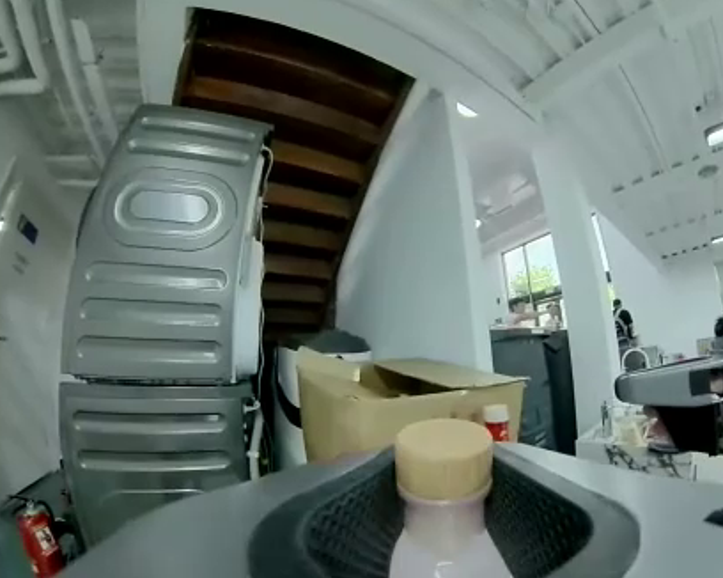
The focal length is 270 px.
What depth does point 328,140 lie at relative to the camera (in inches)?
64.47

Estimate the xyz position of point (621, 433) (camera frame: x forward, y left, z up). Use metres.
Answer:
(0.666, -1.038, -0.593)

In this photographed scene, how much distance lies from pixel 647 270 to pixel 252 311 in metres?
7.29

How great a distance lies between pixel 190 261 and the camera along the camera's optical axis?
0.71 meters

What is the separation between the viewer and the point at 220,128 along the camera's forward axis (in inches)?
32.41

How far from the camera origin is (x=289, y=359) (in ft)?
4.62

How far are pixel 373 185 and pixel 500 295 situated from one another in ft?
14.00

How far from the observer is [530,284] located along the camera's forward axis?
474.1 cm

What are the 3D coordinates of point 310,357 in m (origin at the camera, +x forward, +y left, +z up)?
(0.976, 0.189, -0.245)

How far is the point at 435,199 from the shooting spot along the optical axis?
4.335 feet

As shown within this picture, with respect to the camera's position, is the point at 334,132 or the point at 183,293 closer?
the point at 183,293

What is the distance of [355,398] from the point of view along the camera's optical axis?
0.54m

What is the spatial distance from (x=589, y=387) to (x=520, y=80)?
2.07 meters

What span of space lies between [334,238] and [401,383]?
140.0 centimetres

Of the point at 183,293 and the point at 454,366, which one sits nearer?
the point at 183,293

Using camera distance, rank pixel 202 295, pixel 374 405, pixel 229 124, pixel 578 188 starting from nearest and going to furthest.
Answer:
pixel 374 405 → pixel 202 295 → pixel 229 124 → pixel 578 188

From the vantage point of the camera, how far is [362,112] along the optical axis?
157.7 cm

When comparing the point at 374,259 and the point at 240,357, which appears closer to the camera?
the point at 240,357

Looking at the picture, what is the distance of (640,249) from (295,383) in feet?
17.45

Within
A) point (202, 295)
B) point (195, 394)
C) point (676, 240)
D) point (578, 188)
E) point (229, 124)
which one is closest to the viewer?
point (195, 394)

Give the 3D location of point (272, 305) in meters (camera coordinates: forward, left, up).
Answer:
(2.372, 0.781, -0.138)

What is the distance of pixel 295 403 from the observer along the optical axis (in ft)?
4.31

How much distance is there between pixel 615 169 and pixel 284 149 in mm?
3001
